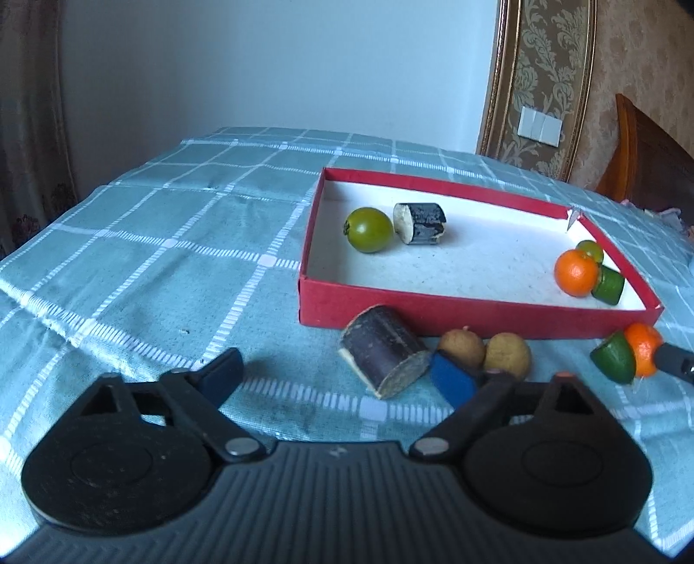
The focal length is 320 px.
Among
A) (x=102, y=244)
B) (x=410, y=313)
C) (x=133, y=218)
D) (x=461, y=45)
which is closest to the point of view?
(x=410, y=313)

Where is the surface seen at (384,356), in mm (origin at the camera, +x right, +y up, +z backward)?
(20, -35, -134)

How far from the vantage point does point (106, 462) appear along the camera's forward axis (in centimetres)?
4.4

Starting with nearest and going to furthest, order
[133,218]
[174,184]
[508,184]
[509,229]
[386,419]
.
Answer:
1. [386,419]
2. [133,218]
3. [509,229]
4. [174,184]
5. [508,184]

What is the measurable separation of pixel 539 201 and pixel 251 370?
34.5 centimetres

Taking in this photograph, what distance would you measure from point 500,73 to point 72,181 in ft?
4.078

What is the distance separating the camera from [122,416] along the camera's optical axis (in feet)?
0.200

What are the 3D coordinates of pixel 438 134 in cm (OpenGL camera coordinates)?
(28.1, 38.9, -81.1)

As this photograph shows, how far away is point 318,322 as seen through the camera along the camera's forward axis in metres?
0.177

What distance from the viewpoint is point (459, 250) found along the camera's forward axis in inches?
10.25

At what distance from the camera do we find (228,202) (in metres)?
0.304

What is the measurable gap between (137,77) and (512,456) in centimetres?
97.6

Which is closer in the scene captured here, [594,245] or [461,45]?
[594,245]

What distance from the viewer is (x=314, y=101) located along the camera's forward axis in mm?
735

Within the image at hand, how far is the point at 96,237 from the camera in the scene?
23.7 centimetres

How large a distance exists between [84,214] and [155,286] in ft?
0.639

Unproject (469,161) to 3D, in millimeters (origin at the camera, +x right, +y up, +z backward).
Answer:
(247, 212, -545)

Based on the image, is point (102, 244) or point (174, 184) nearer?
point (102, 244)

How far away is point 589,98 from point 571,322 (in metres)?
1.068

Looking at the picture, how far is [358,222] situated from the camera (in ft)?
0.740

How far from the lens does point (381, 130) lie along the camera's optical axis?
0.796 meters

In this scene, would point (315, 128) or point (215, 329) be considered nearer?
point (215, 329)

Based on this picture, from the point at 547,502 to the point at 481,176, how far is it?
50.6cm
